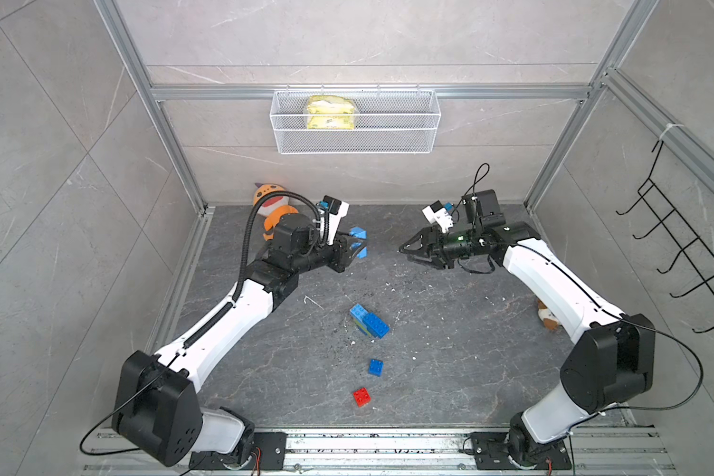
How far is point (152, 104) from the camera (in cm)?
94.2
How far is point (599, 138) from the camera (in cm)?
94.4
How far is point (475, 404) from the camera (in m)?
0.82
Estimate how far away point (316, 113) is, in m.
0.89
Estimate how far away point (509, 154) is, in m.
1.11
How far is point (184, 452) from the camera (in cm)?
44.9
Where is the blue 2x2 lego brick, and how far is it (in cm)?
(376, 367), 84.9 cm
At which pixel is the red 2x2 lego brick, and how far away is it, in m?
(362, 396), 0.812 m
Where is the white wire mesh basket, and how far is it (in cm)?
(322, 122), 88.3 cm
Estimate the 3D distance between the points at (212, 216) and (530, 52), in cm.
107.7
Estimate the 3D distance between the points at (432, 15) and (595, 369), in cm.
78.0
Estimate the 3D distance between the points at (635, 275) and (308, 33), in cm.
98.8
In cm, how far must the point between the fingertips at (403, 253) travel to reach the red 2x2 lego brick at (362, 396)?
35.0
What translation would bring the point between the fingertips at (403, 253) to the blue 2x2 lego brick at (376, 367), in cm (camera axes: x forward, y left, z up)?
5.2, 5.9, -28.4
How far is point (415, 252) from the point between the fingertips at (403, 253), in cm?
5.8
